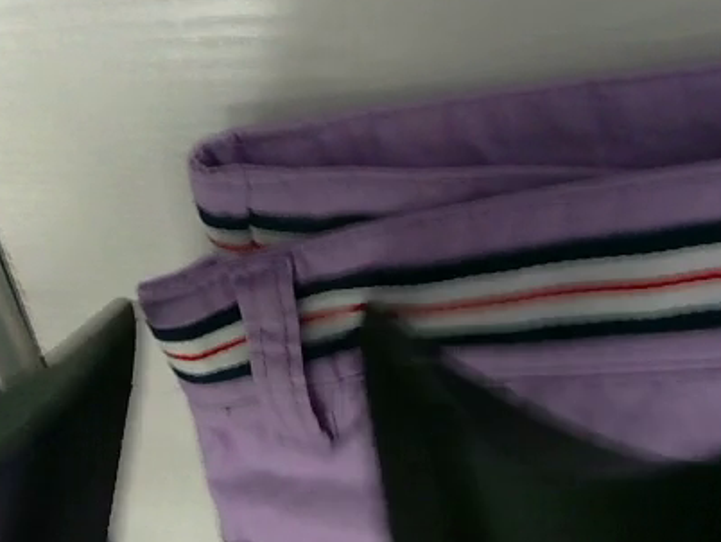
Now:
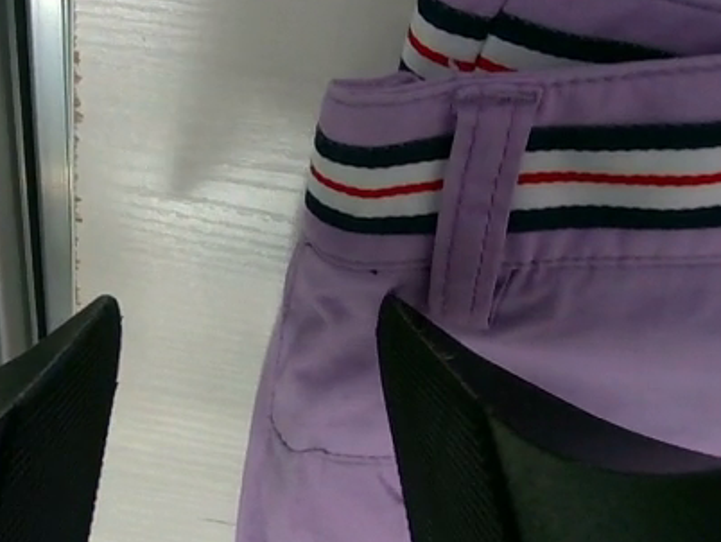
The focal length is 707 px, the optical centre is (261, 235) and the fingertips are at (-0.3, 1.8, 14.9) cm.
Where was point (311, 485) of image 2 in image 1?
out of view
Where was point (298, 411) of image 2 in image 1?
[221, 516]
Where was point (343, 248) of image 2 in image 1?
[201, 395]
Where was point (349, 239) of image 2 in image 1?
[202, 389]
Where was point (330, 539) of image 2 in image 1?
out of view
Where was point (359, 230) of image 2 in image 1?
[205, 382]
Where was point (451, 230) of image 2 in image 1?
[263, 370]
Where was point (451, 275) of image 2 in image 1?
[276, 401]
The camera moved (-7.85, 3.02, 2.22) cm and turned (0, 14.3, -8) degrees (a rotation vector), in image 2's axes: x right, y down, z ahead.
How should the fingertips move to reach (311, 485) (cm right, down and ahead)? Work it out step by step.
Match in image 1: out of view, so can't triangulate
Depth by eye ≈ 17.9 cm
Right of the camera = (x − centre x) × depth ÷ focal length = (311 − 261) × 17.9 ÷ 707 = 1.3 cm
Down from the camera = (y − centre y) × depth ÷ focal length = (485 − 235) × 17.9 ÷ 707 = 6.3 cm
Offset = (right, down, depth) − fingertips = (1.3, 6.3, 17.9) − (-0.3, 1.8, 14.9) = (1.6, 4.5, 3.0) cm
Is that point where the fingertips would close? no
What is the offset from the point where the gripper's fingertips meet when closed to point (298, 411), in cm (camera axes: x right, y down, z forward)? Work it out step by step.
Match in image 1: (221, 516)
Lens distortion: small
Without the rotation = (221, 516) rotated by (0, -14.3, 8) degrees = (-4, 510)
Shift in x = -4 − 298 = -302 px
Pixels from centre = -4 − 261 = -265 px
Depth = (focal length × move right − pixels from centre × move ahead) ÷ shift = (707 × (-7.85) − (-265) × 2.22) ÷ (-302) = (-5549.95 − (-588.3)) ÷ (-302) = -4961.65 ÷ (-302) = 16.4 cm
Right of the camera = (x − centre x) × depth ÷ focal length = (298 − 261) × 16.4 ÷ 707 = 0.9 cm
Down from the camera = (y − centre y) × depth ÷ focal length = (411 − 235) × 16.4 ÷ 707 = 4.1 cm
Offset = (right, down, depth) − fingertips = (0.9, 4.1, 16.4) − (-0.3, 1.8, 14.9) = (1.2, 2.3, 1.5) cm
Is that point where the fingertips would close? no
